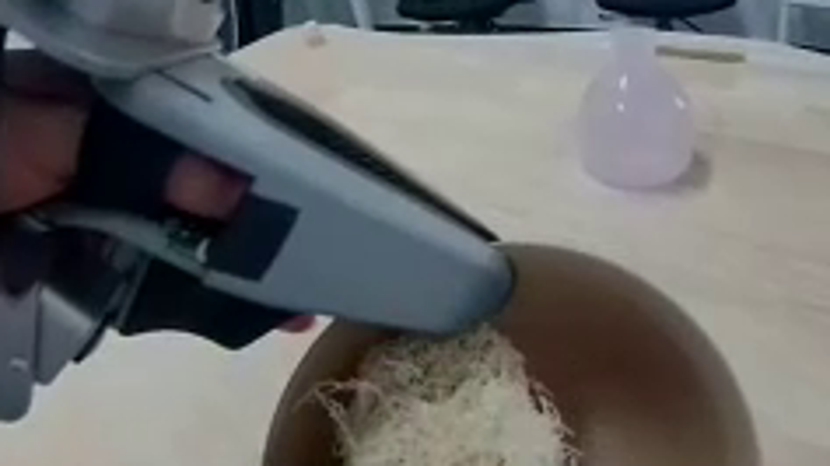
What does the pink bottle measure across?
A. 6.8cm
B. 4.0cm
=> A.
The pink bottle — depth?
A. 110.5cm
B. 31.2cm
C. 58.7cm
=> B.
